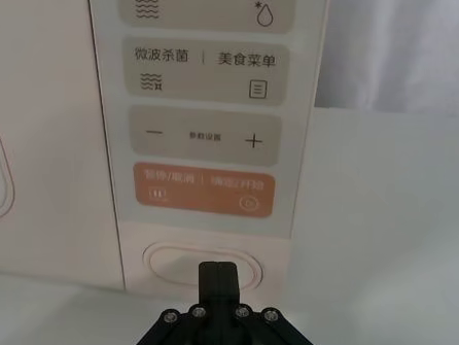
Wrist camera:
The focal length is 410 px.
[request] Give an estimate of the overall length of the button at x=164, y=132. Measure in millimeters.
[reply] Best guess, 58 millimeters.
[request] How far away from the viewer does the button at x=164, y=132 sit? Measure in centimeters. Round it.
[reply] It's about 16 centimeters away.
